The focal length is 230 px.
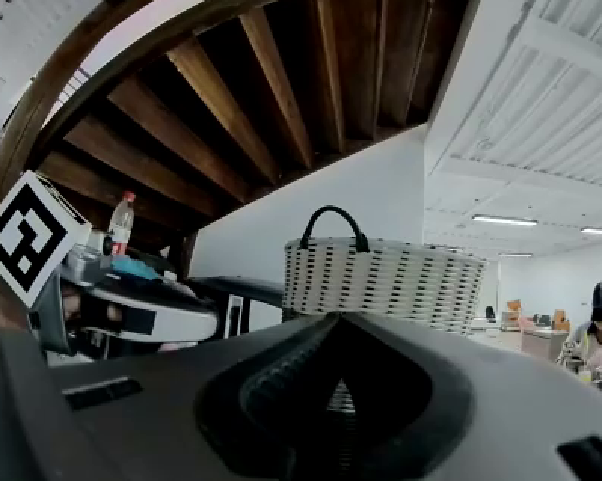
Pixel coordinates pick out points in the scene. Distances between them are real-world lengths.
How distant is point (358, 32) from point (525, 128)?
1808mm

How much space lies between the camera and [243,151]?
1257 mm

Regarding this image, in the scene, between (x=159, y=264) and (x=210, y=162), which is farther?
(x=159, y=264)

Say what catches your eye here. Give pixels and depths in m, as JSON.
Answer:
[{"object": "basket", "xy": [379, 281], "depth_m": 0.327}]

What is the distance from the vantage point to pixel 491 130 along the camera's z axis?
1456 mm

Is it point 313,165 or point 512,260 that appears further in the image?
point 512,260

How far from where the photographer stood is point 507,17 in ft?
1.468

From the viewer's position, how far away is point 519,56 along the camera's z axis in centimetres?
71.7

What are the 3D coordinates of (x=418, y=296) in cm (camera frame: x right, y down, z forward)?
(17.3, 8.9, 31.4)

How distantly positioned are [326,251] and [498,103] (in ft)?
6.429

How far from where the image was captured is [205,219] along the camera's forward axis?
1.829m

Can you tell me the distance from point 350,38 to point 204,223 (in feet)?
5.378

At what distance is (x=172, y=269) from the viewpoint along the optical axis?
163.6 cm

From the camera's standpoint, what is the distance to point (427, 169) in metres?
2.066

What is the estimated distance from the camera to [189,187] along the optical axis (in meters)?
1.492

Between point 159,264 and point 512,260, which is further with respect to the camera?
point 512,260

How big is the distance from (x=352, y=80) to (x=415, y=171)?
882 millimetres

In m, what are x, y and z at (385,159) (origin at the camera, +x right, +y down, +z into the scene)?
(0.649, -0.630, 1.607)
